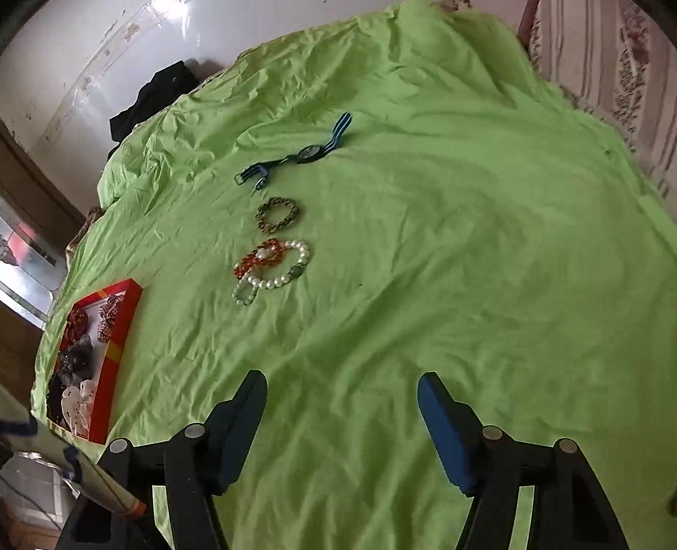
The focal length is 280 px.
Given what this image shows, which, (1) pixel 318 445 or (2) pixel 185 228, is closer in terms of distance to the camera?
(1) pixel 318 445

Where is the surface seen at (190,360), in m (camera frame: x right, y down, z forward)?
(-0.161, 0.089, 0.264)

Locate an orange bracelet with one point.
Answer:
(260, 258)

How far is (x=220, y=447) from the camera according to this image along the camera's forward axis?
0.062 meters

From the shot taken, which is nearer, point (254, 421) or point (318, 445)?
point (254, 421)

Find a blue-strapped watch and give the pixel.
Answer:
[300, 155]

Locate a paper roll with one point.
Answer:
(71, 462)

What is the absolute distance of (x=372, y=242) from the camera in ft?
0.883

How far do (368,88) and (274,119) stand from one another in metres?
0.177

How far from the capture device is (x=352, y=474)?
0.152 metres

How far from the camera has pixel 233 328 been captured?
0.883 ft

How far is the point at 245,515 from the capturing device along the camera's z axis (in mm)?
149

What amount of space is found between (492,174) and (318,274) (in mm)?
220

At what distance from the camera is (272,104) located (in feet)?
1.486

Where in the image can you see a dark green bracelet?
[277,213]

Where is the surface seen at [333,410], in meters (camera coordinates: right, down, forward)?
(-0.004, 0.098, 0.187)

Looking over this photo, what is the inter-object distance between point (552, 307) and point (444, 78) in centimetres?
34.9

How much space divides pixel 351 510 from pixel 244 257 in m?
0.286

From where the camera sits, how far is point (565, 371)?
5.45 inches

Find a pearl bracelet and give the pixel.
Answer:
(300,254)

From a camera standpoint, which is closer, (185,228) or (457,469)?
(457,469)

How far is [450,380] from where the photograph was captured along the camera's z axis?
0.171m
